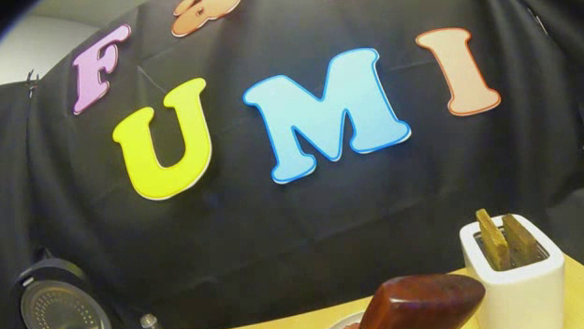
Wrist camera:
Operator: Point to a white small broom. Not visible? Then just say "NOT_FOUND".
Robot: NOT_FOUND
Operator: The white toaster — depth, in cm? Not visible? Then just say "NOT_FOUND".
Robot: Roughly 24.5 cm
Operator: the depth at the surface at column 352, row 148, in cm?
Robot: Roughly 72.9 cm
